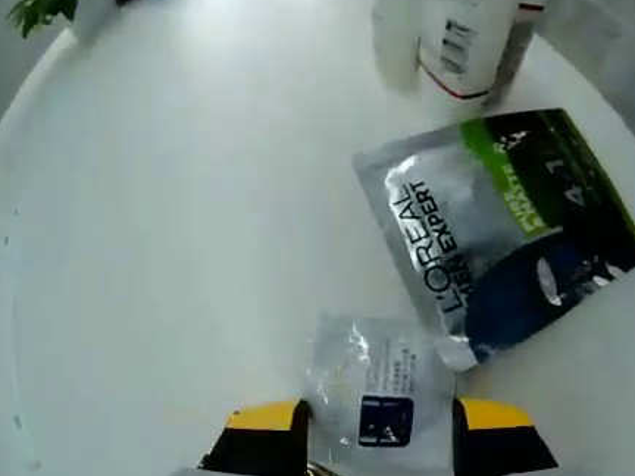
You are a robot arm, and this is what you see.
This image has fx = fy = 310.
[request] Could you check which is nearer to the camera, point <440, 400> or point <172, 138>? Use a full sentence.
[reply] The nearer to the camera, of point <440, 400> and point <172, 138>, is point <440, 400>.
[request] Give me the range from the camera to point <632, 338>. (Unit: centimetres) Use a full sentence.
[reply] Point <632, 338> sits 9.5 cm from the camera.
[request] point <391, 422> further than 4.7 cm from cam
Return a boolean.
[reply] True
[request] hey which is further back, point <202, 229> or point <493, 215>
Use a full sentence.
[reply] Out of point <202, 229> and point <493, 215>, the one further from the camera is point <202, 229>.
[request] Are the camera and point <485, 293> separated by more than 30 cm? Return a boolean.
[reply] False
